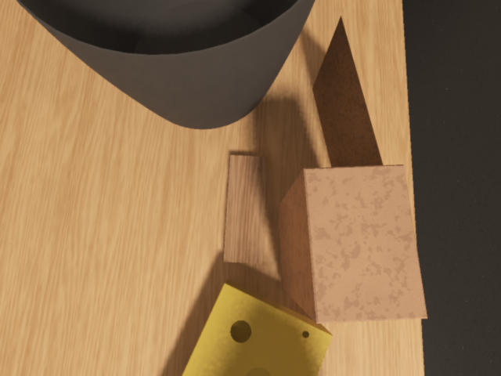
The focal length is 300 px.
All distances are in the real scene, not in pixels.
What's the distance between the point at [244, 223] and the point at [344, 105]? 0.13 m.
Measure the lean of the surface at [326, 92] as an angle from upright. 0 degrees.
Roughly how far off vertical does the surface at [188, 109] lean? 10 degrees.
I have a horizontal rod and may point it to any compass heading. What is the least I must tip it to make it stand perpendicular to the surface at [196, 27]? 90 degrees.
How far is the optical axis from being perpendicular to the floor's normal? 78 degrees.
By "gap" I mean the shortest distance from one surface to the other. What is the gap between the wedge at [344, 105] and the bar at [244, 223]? 0.06 m.
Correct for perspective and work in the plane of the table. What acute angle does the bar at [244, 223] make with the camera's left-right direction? 87 degrees.
